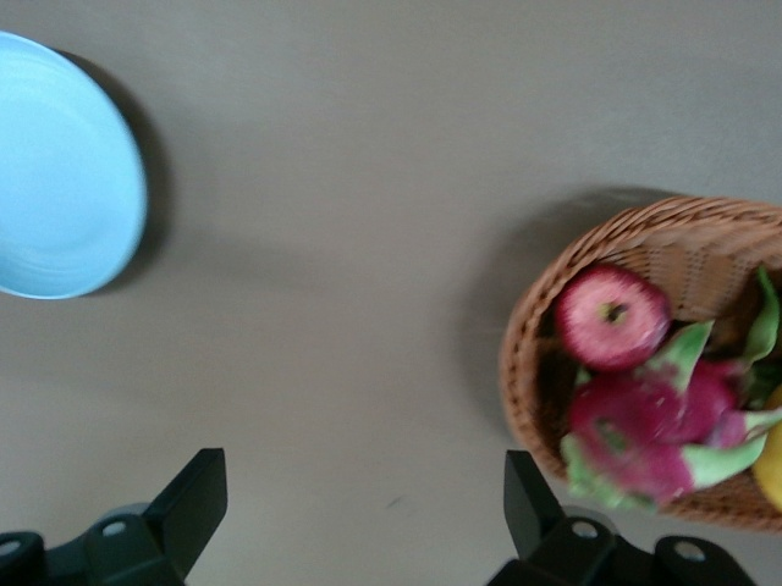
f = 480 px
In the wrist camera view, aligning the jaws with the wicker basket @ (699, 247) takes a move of 23.9 cm to the right and 8.4 cm up.
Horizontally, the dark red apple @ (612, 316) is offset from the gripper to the right.
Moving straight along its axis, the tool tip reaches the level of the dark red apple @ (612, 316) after 14.2 cm.
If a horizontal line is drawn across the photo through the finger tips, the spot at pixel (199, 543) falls below it.
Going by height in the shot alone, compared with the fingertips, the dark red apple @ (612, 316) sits higher.
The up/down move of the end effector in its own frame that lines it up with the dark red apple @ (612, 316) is 3.8 cm up.
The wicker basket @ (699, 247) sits 35.3 cm from the camera.
